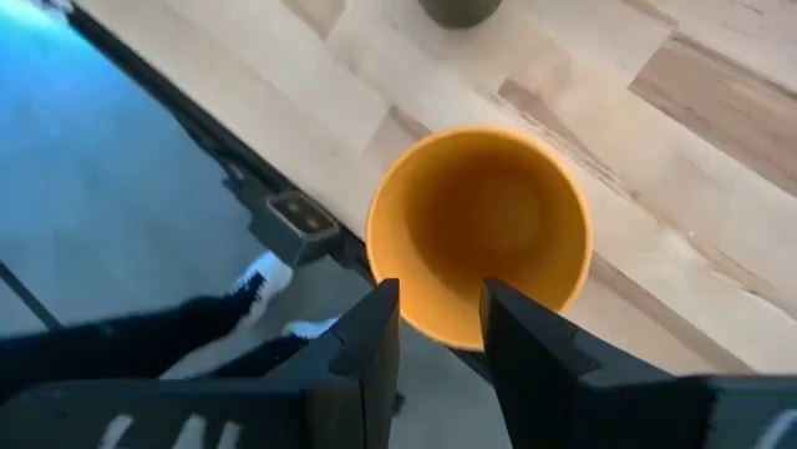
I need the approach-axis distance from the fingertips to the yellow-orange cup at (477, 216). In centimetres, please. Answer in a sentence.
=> Along where the gripper points, the separation between its tips and the yellow-orange cup at (477, 216) is 16.2 cm.
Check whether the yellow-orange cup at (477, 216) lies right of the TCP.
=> Yes
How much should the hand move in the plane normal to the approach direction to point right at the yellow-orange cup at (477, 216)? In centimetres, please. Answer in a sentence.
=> Aligning the claw with the yellow-orange cup at (477, 216) in the gripper's own frame takes 3.7 cm right and 3.4 cm down.
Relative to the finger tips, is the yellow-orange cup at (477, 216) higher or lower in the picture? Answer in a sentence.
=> In the picture, the yellow-orange cup at (477, 216) appears higher than the finger tips.
